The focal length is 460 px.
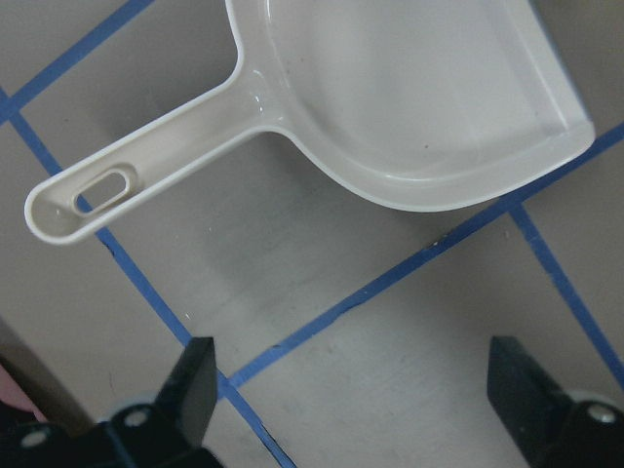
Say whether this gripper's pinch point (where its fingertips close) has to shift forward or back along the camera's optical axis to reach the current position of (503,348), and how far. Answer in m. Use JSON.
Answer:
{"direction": "back", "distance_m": 0.026}

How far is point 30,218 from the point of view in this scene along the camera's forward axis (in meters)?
0.207

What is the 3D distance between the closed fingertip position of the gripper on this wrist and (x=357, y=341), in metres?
0.171

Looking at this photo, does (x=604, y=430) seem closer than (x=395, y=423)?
Yes

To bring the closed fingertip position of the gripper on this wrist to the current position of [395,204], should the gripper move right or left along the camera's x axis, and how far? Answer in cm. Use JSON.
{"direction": "right", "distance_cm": 3.1}

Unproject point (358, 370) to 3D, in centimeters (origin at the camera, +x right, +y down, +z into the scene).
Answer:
(2.8, 10.0, 33.0)

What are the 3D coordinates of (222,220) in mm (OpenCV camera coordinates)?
(-66, -8, 308)

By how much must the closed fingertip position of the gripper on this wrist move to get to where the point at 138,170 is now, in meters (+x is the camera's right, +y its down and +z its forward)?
(-0.103, -0.070, 0.071)

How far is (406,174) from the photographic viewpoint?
0.964 feet

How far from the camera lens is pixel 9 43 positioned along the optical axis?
286mm

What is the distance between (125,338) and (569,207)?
0.320 meters

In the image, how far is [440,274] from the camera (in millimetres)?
312

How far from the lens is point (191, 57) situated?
0.285m

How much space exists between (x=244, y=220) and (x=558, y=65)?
0.220 meters

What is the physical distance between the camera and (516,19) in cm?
27.4

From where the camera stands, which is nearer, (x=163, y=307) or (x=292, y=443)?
(x=163, y=307)

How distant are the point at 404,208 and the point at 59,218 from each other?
0.178 m

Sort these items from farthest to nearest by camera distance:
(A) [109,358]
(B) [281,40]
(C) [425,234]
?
1. (A) [109,358]
2. (C) [425,234]
3. (B) [281,40]

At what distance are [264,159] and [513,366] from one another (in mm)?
212

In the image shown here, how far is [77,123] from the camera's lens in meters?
0.295

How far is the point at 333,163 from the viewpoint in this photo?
273 mm

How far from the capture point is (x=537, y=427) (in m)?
0.112

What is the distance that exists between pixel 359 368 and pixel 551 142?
197mm

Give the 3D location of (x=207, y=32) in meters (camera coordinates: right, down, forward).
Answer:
(-0.070, -0.123, 0.281)

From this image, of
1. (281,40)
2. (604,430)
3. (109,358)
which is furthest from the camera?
(109,358)

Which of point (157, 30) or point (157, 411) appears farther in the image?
point (157, 30)

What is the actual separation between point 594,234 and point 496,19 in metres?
0.153
